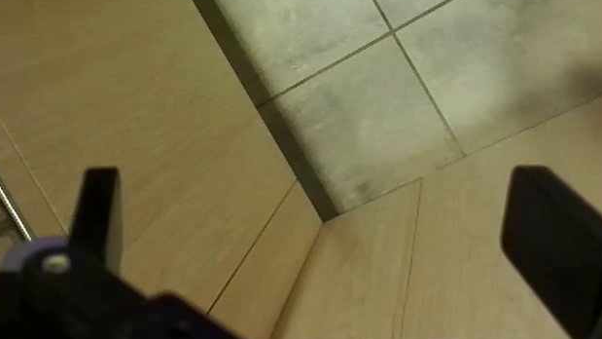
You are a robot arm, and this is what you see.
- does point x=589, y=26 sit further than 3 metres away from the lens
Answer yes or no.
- no
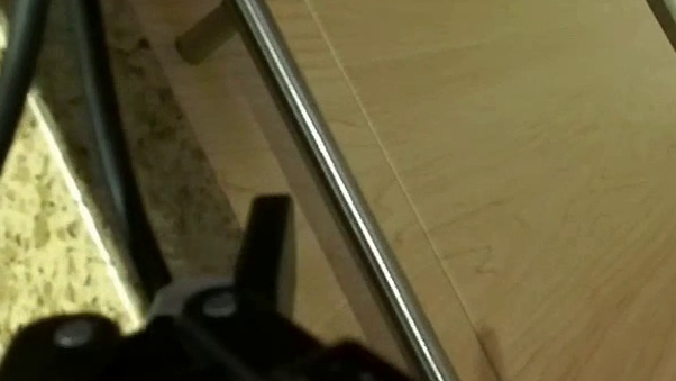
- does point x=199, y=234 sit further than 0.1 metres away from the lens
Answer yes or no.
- yes
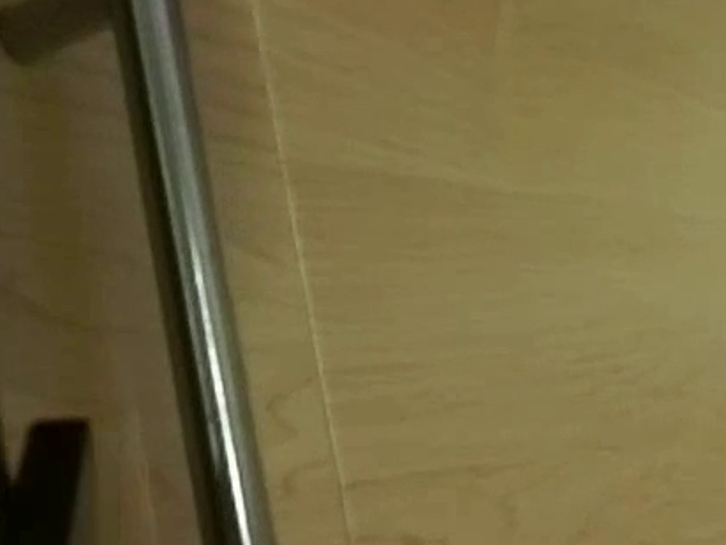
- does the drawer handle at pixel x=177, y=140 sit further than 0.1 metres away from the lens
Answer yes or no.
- yes
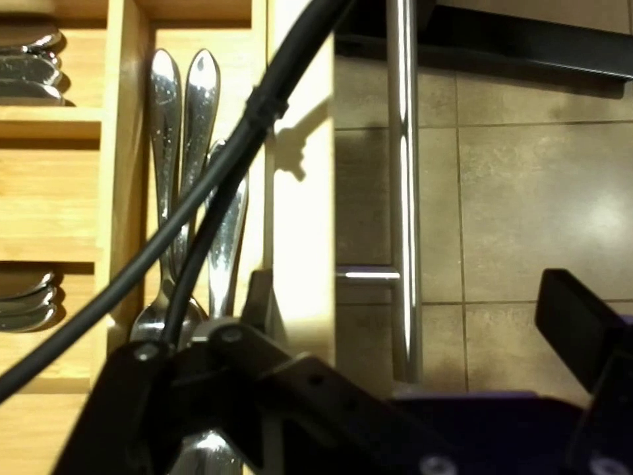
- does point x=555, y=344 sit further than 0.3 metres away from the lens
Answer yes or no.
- no
